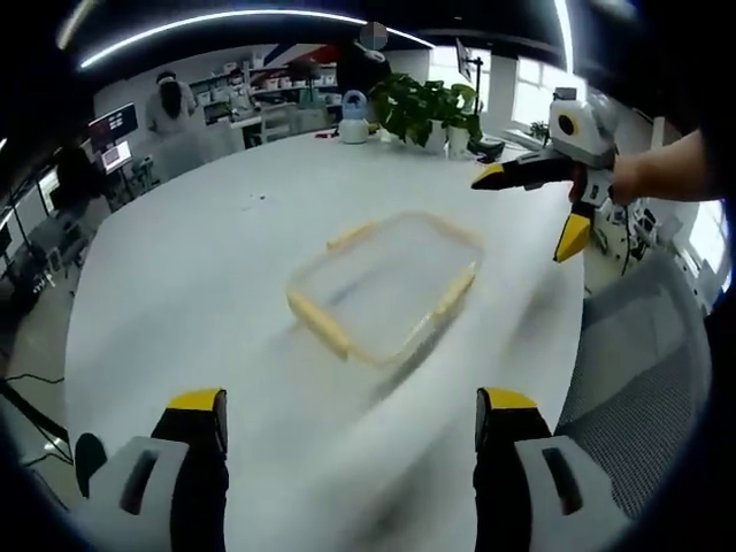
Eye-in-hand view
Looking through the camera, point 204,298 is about 26.0 centimetres away.
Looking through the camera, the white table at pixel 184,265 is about 30.8 centimetres away.
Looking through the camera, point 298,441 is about 15.5 centimetres away.
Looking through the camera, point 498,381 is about 18.9 centimetres away.
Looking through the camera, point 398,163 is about 62.4 centimetres away.
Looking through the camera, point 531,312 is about 24.7 centimetres away.
